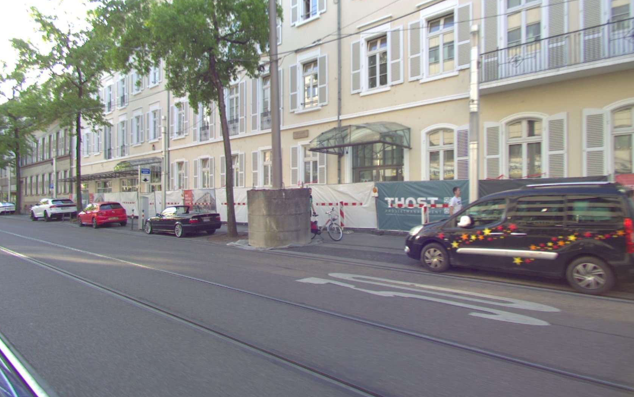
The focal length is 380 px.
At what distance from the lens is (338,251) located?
37.0 feet

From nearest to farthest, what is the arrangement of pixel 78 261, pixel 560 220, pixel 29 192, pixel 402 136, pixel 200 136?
pixel 560 220
pixel 78 261
pixel 402 136
pixel 200 136
pixel 29 192

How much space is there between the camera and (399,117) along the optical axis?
48.3ft

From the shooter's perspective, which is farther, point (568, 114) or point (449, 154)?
point (449, 154)

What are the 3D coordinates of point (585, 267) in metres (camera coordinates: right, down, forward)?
(4.46, 1.11, 6.44)

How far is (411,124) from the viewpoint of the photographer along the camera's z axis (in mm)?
14414

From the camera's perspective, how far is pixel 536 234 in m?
6.86

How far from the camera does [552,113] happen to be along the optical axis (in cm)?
1149

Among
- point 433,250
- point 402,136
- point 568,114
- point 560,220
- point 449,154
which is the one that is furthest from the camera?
point 402,136

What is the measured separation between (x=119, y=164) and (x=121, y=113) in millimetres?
4184

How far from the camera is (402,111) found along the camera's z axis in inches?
577

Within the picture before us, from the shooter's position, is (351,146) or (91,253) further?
(351,146)

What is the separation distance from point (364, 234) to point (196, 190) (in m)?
13.2

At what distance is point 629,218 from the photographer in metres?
6.06

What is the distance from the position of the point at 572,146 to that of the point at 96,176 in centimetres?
3373

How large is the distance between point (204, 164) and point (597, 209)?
2138 cm

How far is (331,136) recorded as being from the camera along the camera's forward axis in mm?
15047

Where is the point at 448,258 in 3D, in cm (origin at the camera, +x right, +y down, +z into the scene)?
(277, 123, 806)

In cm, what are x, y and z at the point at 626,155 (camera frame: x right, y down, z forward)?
(847, -114, 1058)

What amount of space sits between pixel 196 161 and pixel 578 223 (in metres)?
21.4

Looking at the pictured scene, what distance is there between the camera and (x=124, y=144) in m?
31.5

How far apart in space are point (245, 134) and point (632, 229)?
57.9 feet

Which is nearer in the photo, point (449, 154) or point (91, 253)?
point (91, 253)
